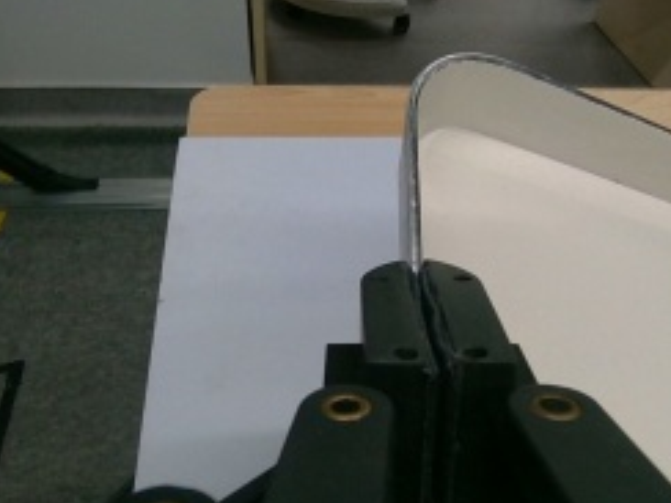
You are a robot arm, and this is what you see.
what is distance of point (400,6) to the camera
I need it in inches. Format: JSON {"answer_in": 65.6}
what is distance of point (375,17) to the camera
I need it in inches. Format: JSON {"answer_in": 65.2}
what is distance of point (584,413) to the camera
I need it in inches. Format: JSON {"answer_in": 2.6}
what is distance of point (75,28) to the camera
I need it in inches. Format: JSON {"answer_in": 49.2}
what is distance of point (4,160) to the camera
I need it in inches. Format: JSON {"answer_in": 44.1}
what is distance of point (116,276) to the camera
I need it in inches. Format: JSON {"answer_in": 42.6}
